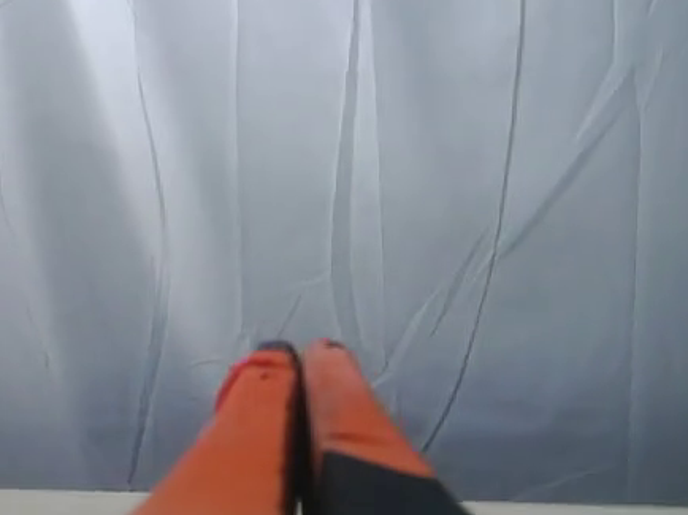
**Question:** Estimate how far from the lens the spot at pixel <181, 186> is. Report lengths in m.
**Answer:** 0.791 m

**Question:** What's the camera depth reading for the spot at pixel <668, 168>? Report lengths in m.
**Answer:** 0.811 m

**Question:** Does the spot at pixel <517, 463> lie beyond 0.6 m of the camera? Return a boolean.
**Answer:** True

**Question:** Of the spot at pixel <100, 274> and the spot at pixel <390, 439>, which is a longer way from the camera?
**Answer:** The spot at pixel <100, 274>

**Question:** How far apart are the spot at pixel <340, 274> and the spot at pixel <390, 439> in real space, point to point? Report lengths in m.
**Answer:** 0.734 m

